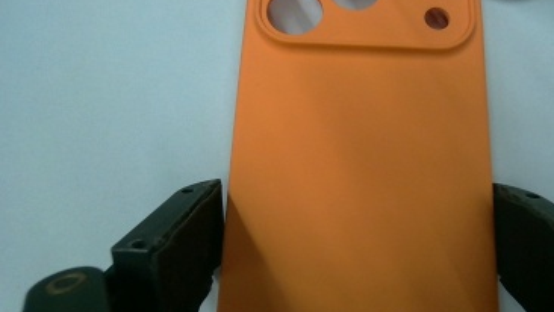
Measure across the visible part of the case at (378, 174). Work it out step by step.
True span ≈ 6.4 cm
Endpoints: (230, 174), (491, 174)
Span in pixels = 491 - 230 = 261 px
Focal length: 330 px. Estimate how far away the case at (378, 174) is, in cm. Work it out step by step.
Depth = focal length * true span / span in pixels = 330 * 6.4 / 261 = 8.1 cm
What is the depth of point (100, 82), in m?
0.110
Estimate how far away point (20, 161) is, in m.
0.105
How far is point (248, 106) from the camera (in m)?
0.081
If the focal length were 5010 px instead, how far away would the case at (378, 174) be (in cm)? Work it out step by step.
Depth = focal length * true span / span in pixels = 5010 * 6.4 / 261 = 122.9 cm
